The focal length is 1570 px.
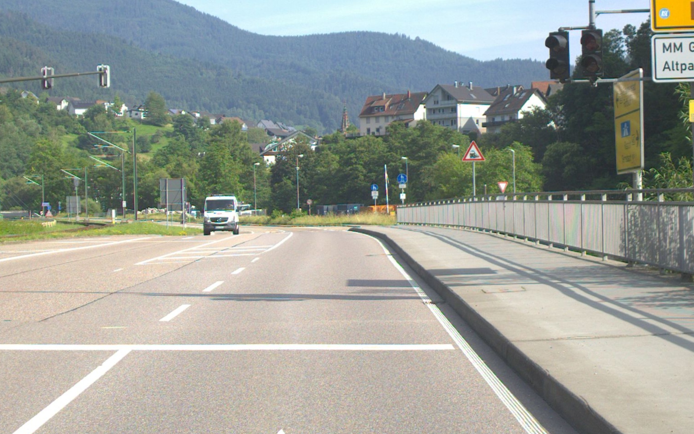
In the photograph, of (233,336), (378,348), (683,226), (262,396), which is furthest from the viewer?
(683,226)

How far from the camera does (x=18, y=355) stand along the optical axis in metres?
14.9

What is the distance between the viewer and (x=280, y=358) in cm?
1457

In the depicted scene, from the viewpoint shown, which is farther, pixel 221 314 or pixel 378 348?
pixel 221 314

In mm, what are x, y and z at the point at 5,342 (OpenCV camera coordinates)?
(-3548, 1289, 16217)

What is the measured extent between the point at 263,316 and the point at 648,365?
325 inches

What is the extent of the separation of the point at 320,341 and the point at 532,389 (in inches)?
173

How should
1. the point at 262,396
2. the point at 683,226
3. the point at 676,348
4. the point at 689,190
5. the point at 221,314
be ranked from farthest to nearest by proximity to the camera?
1. the point at 689,190
2. the point at 683,226
3. the point at 221,314
4. the point at 676,348
5. the point at 262,396

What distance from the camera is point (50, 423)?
10562 millimetres

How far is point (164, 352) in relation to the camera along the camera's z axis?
49.7ft

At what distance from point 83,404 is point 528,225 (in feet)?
99.2

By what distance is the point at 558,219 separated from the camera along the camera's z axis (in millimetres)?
34752

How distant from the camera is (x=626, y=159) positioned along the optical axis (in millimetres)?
25511

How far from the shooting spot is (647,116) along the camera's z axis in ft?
78.4

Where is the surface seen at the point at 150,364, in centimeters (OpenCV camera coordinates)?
(-179, 133, 1424)

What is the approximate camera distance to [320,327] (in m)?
17.9

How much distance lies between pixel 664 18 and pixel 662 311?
4750 millimetres

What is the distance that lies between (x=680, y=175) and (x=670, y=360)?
11.3 metres

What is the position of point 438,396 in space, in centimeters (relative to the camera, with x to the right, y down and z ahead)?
(70, 137, 1213)

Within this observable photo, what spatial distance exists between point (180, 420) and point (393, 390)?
7.32 feet

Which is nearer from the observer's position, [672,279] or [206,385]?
[206,385]

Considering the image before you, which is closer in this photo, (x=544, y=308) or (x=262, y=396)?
(x=262, y=396)

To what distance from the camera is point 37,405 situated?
1146 centimetres
